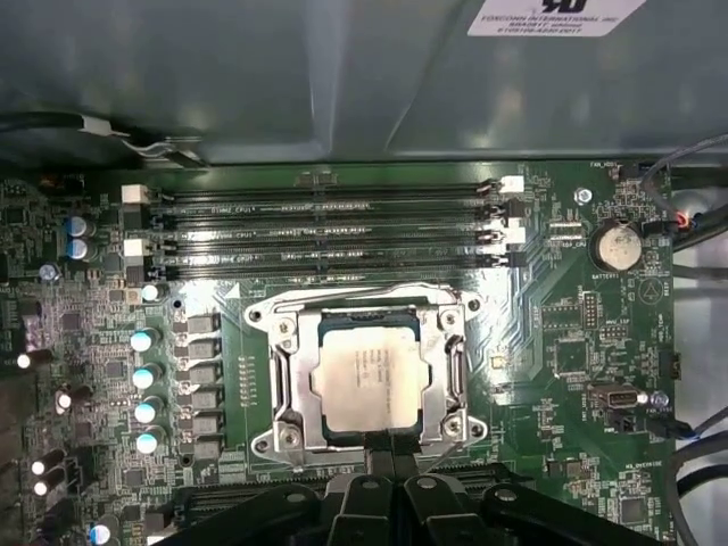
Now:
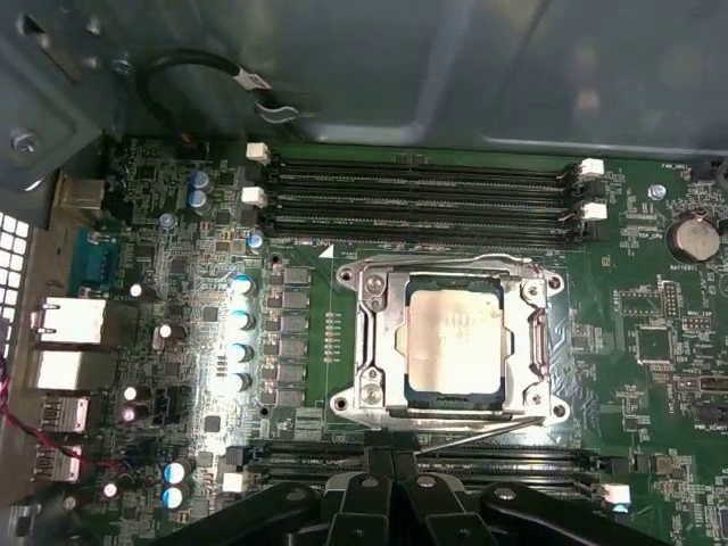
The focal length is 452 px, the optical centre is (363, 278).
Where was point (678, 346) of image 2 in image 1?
[594, 356]
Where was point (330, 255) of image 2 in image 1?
[236, 295]
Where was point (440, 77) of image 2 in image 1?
[327, 116]
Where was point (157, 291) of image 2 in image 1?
[52, 351]
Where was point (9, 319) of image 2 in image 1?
out of view
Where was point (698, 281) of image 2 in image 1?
[619, 289]
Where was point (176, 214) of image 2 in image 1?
[59, 263]
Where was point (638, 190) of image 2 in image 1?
[564, 195]
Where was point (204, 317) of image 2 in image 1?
[108, 374]
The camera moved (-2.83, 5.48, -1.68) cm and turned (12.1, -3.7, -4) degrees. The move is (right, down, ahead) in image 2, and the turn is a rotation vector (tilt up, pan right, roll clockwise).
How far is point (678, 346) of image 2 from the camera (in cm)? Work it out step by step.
Same point in image 1: (594, 356)
Lens distortion: small
With the camera's turn undone = (594, 356) rotated by (-12.1, 3.7, 4) degrees = (639, 484)
Parallax in y = 484 - 346 = 138 px
Pixels from centre = 484 - 278 = 206 px
Depth = (focal length * move down - pixels from centre * move ahead) / parallax = (452 * 5.48 - 206 * (-1.68)) / 138 = (2476.96 - (-346.08)) / 138 = 2823.04 / 138 = 20.5 cm
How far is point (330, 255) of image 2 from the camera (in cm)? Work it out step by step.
Same point in image 1: (236, 295)
Lens distortion: small
With the camera's turn undone = (236, 295) rotated by (-12.1, 3.7, 4) degrees = (260, 384)
Parallax in y = 384 - 255 = 129 px
Pixels from centre = 384 - 278 = 106 px
Depth = (focal length * move down - pixels from centre * move ahead) / parallax = (452 * 5.48 - 106 * (-1.68)) / 129 = (2476.96 - (-178.08)) / 129 = 2655.04 / 129 = 20.6 cm
